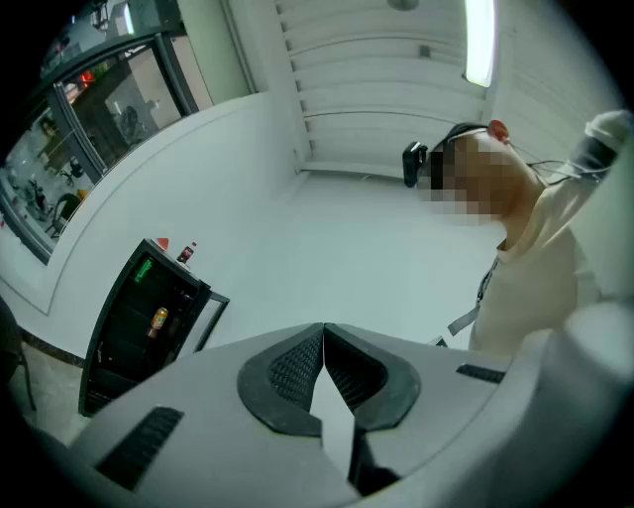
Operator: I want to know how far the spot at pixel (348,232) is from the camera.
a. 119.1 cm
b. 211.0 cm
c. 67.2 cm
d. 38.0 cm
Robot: a
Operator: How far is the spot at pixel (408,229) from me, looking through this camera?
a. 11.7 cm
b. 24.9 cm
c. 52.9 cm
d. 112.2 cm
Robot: d
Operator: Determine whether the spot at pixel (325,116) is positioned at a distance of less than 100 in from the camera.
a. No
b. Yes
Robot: b
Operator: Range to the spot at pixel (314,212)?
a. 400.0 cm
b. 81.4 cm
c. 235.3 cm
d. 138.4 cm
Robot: d
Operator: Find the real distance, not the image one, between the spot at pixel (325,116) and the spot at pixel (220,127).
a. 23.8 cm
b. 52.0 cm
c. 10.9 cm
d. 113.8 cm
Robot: d
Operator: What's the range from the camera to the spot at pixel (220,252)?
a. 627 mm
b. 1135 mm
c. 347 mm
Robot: b
